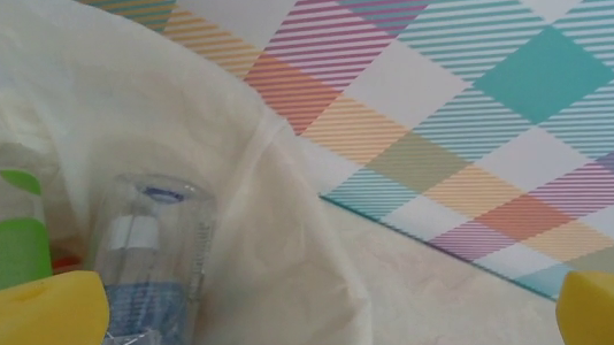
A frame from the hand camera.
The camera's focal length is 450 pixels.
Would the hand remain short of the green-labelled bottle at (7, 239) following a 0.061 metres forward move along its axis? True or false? true
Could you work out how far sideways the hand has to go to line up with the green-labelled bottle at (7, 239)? left 0.147 metres
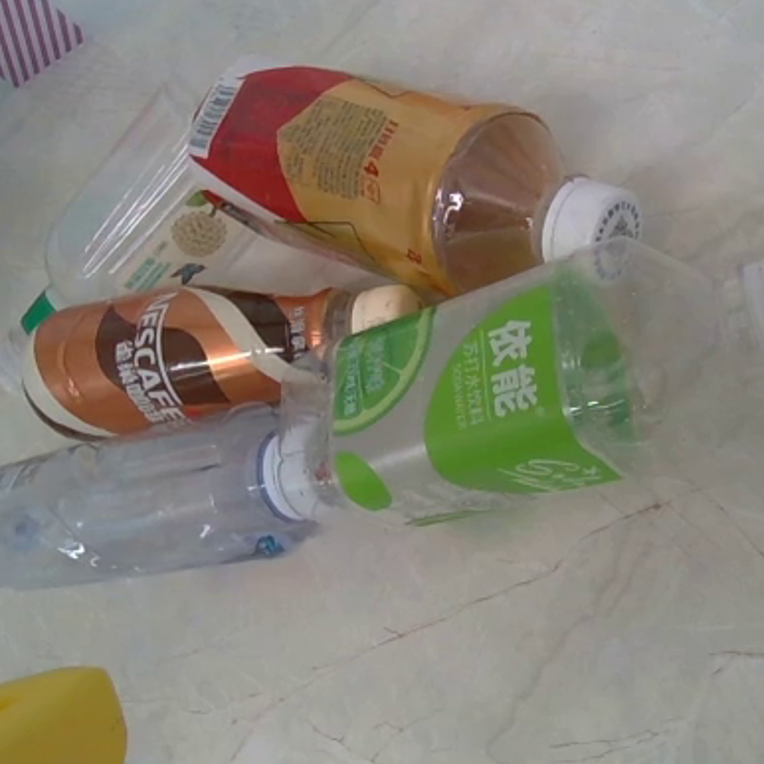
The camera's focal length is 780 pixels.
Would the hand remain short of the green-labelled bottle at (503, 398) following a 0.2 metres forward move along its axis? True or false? false
